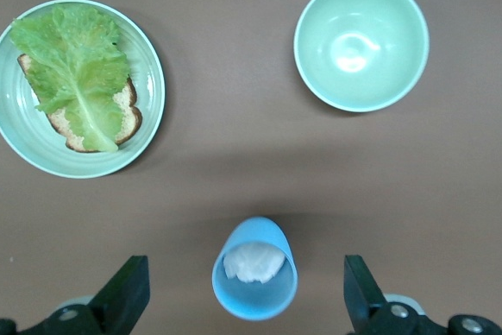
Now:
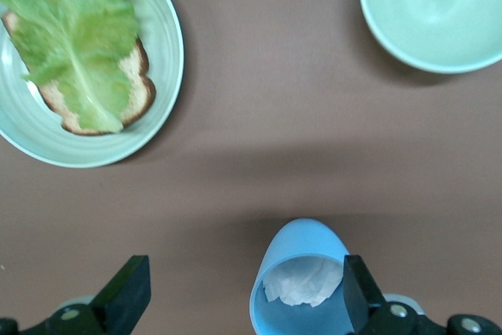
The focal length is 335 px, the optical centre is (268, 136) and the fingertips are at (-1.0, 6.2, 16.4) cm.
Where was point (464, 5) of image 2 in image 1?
[373, 60]
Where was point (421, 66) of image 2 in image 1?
[340, 106]
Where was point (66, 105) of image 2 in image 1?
[71, 129]
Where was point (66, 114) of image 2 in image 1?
[70, 135]
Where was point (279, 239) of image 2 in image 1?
[237, 232]
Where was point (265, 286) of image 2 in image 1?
[225, 267]
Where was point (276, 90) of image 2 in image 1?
[237, 117]
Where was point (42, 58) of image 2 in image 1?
[52, 92]
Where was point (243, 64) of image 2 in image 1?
[211, 97]
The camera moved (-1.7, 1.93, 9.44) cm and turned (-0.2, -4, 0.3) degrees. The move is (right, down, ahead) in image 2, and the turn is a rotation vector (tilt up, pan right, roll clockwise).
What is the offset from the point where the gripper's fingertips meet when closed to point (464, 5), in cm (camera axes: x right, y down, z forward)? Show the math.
Same point in image 1: (373, 60)
Lens distortion: small
With the camera's turn undone = (373, 60) rotated by (0.2, 4, -0.3) degrees = (399, 56)
Parallax in x = 399 - 464 = -65 px
Pixels from centre = 399 - 268 = 131 px
Depth = (focal length * move right - pixels from centre * move ahead) / parallax = (335 * (-1.7) - 131 * 9.44) / (-65) = (-569.5 - 1236.64) / (-65) = -1806.14 / (-65) = 27.8 cm
Right of the camera ~ 16.5 cm
Down from the camera ~ -11.0 cm
Offset = (right, down, depth) - fingertips = (16.5, -11.0, 27.8) - (-1.0, 6.2, 16.4) = (17.5, -17.2, 11.4) cm
Between the fingers? no
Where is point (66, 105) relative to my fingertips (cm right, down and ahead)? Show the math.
Same point in image 1: (71, 129)
Lens distortion: small
With the camera's turn undone = (71, 129) rotated by (0.2, 4, -0.3) degrees = (101, 129)
Parallax in x = 101 - 66 = 35 px
Pixels from centre = 101 - 268 = -167 px
Depth = (focal length * move right - pixels from centre * move ahead) / parallax = (335 * (-1.7) - (-167) * 9.44) / 35 = (-569.5 - (-1576.48)) / 35 = 1006.98 / 35 = 28.8 cm
Right of the camera ~ -17.5 cm
Down from the camera ~ -2.7 cm
Offset = (right, down, depth) - fingertips = (-17.5, -2.7, 28.8) - (-1.0, 6.2, 16.4) = (-16.5, -8.9, 12.4) cm
Between the fingers? no
